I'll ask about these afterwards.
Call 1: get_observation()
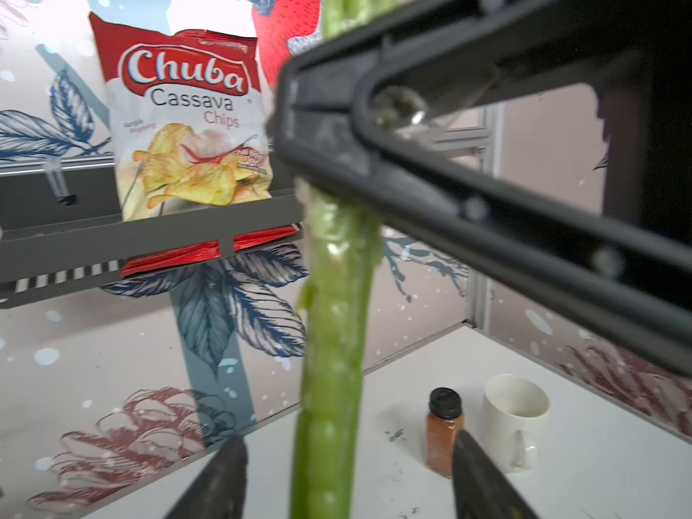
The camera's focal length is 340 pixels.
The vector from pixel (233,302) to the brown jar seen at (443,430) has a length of 361 mm.
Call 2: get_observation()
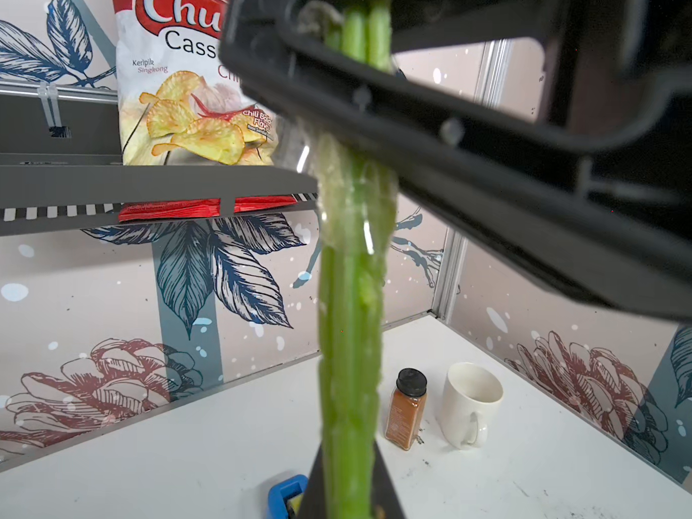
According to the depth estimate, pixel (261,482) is 451 mm from the camera.
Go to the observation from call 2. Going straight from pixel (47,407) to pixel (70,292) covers 161 mm.
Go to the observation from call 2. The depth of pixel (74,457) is 453 mm.
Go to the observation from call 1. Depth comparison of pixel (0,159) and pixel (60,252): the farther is pixel (0,159).
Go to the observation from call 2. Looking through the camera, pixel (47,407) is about 475 mm away.
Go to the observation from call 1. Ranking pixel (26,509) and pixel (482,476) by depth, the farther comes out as pixel (26,509).
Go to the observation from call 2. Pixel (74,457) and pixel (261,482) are 250 mm apart.
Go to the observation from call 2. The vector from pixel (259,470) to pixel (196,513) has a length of 84 mm.
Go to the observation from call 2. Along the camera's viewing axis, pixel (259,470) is 465 mm out.
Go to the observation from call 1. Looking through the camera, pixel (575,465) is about 482 mm away.
